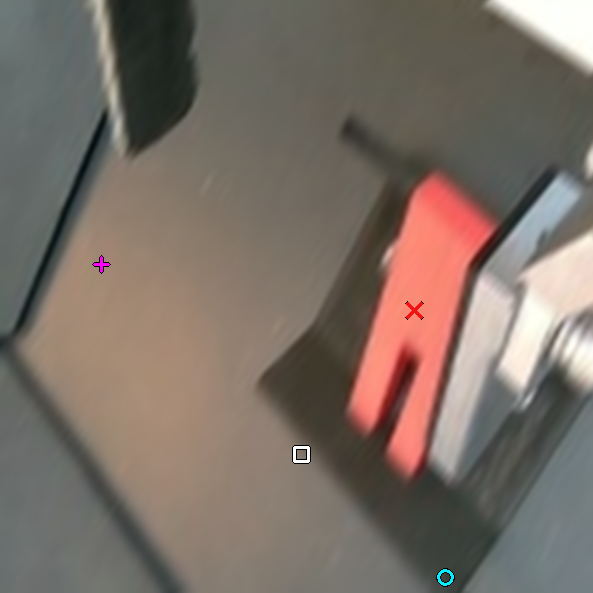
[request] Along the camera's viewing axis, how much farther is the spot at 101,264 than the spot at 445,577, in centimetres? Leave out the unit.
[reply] 13.3
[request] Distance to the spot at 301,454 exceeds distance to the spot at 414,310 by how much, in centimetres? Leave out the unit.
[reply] 8.2
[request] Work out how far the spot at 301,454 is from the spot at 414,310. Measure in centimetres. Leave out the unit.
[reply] 11.1
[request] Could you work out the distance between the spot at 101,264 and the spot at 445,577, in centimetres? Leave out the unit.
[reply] 25.3
